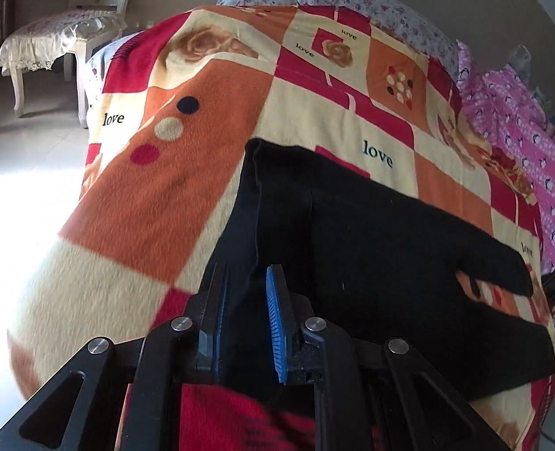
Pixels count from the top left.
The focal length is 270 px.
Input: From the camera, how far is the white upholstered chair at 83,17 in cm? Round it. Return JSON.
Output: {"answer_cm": 66}
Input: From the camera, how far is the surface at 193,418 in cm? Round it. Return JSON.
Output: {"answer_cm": 13}
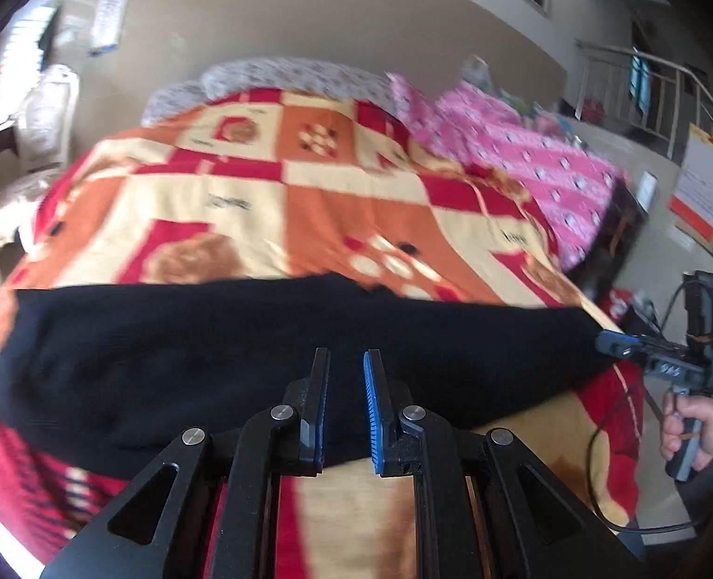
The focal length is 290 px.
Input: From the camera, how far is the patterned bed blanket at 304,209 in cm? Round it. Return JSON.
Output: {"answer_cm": 38}
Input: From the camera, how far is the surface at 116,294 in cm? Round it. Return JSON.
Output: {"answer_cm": 16}
